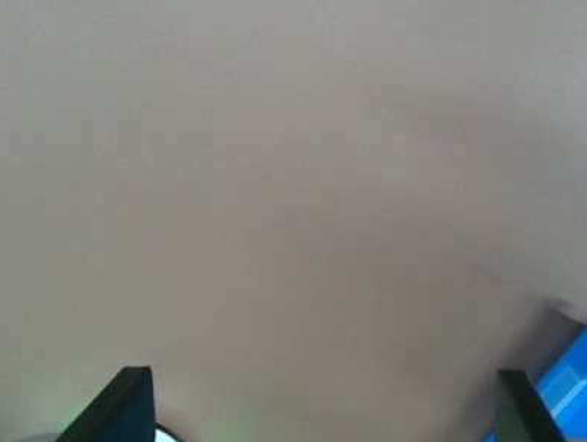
farther from camera: point (5, 352) or point (128, 394)?

point (5, 352)

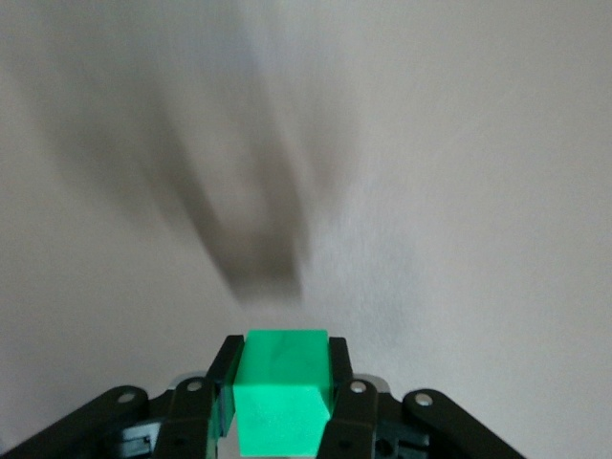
farther from camera: point (403, 287) or point (302, 127)?

point (403, 287)

